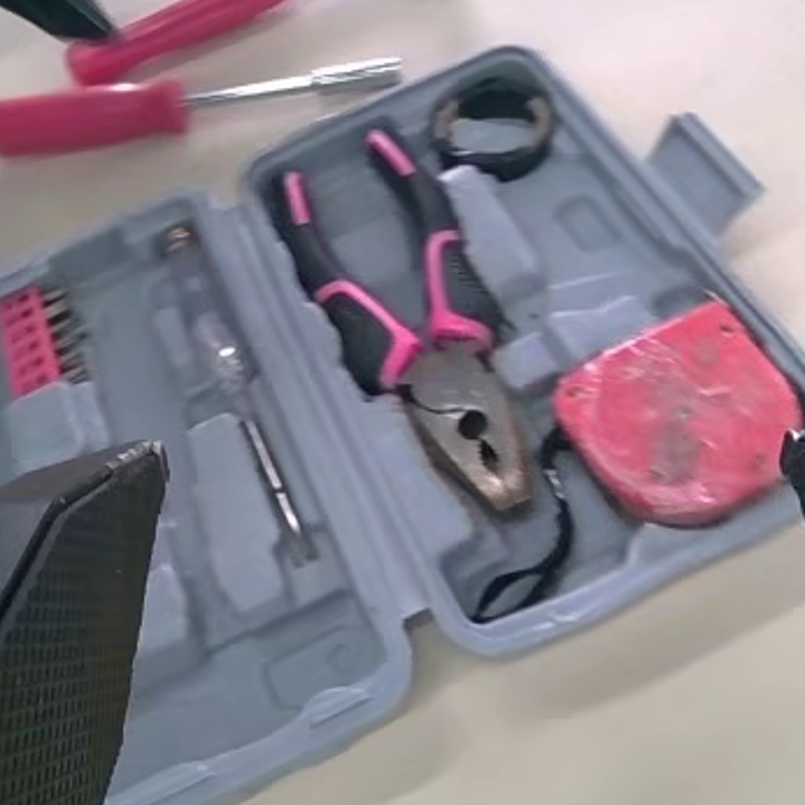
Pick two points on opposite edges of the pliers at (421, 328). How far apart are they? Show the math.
Actual size ≈ 4.8 cm
Endpoints: (347, 364), (492, 295)
Apparent size = √((492 - 347)² + (364 - 295)²) = 161 px
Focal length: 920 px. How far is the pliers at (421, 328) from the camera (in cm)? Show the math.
Distance = focal length · actual size / apparent size = 920 · 4.8 / 161 = 27.4 cm
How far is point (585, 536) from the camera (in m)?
0.246
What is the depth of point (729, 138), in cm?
33.3
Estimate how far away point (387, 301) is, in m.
0.294
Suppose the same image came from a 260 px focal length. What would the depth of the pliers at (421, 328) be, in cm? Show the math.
Distance = focal length · actual size / apparent size = 260 · 4.8 / 161 = 7.8 cm
